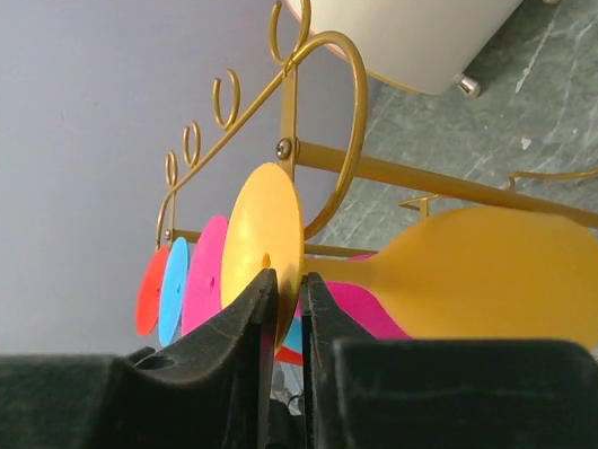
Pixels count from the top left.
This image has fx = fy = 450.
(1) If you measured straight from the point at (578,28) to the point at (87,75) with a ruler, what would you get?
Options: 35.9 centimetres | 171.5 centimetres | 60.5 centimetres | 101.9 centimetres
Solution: 60.5 centimetres
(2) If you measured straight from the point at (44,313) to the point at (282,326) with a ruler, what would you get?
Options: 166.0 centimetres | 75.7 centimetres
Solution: 75.7 centimetres
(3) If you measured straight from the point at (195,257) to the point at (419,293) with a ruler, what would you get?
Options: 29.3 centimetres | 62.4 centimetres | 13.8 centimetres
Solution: 13.8 centimetres
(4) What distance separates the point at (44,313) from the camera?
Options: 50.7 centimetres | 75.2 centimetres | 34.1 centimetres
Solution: 75.2 centimetres
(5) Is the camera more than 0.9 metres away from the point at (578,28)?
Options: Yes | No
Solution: No
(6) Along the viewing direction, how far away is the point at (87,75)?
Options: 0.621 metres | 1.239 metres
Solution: 0.621 metres
